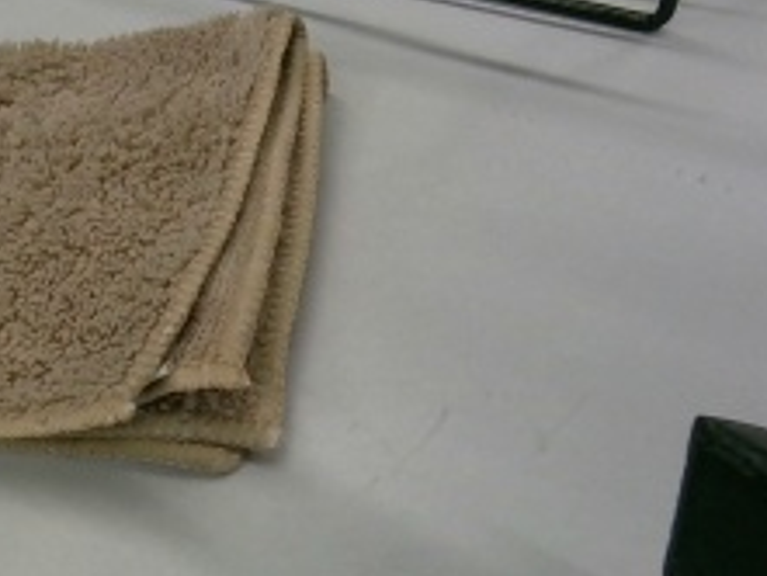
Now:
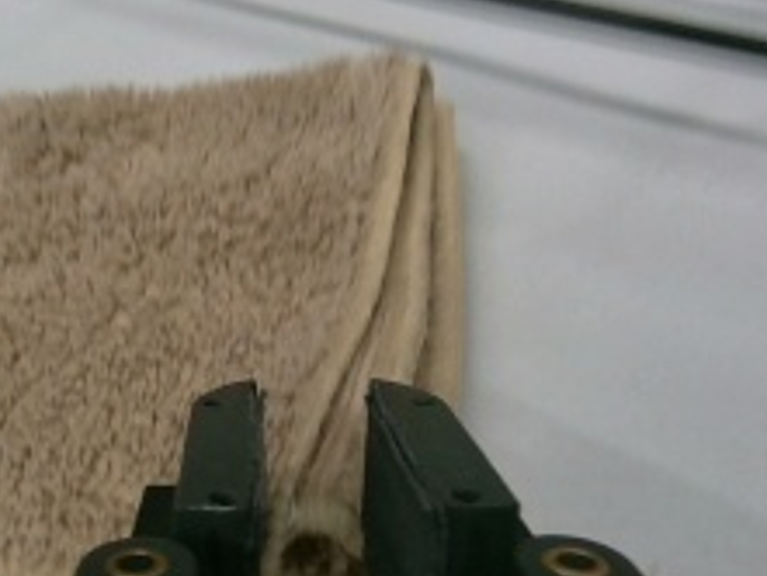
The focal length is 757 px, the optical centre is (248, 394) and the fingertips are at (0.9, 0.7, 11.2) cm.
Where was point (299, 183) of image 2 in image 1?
[186, 115]
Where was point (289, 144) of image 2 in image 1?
[182, 84]
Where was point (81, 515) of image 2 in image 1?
out of view
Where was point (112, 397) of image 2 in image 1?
[17, 282]
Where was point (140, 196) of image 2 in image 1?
[56, 129]
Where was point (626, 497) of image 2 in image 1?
[433, 357]
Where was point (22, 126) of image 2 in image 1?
out of view
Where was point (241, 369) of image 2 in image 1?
[125, 259]
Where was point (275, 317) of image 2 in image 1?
[159, 221]
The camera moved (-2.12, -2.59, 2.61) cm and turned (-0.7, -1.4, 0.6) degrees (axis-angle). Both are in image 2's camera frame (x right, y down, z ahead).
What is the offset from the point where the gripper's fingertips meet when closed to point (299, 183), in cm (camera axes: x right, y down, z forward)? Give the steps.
Match in image 1: (186, 115)
Lens distortion: small
Without the rotation = (186, 115) rotated by (0.7, 1.4, -0.6) degrees = (201, 106)
Parallax in x = 201 - 299 = -98 px
Pixels from centre = 201 - 248 = -47 px
Depth = (focal length × move right - pixels from centre × move ahead) / parallax = (757 × (-2.12) - (-47) × 2.61) / (-98) = (-1604.84 - (-122.67)) / (-98) = -1482.17 / (-98) = 15.1 cm
Right of the camera = (x - centre x) × depth / focal length = (299 - 248) × 15.1 / 757 = 1.0 cm
Down from the camera = (y - centre y) × depth / focal length = (183 - 394) × 15.1 / 757 = -4.2 cm
From the fingertips = (right, down, depth) - fingertips = (1.0, -4.2, 15.1) - (0.9, 0.7, 11.2) = (0.1, -4.9, 3.9) cm
Between the fingers? no
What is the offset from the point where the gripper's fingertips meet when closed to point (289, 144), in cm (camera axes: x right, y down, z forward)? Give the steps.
Match in image 1: (182, 84)
Lens distortion: small
Without the rotation = (182, 84) rotated by (0.7, 1.4, -0.6) degrees = (197, 74)
Parallax in x = 197 - 289 = -92 px
Pixels from centre = 197 - 248 = -51 px
Depth = (focal length × move right - pixels from centre × move ahead) / parallax = (757 × (-2.12) - (-51) × 2.61) / (-92) = (-1604.84 - (-133.11)) / (-92) = -1471.73 / (-92) = 16.0 cm
Right of the camera = (x - centre x) × depth / focal length = (289 - 248) × 16.0 / 757 = 0.9 cm
Down from the camera = (y - centre y) × depth / focal length = (144 - 394) × 16.0 / 757 = -5.3 cm
From the fingertips = (right, down, depth) - fingertips = (0.9, -5.3, 16.0) - (0.9, 0.7, 11.2) = (0.0, -6.0, 4.8) cm
Between the fingers? no
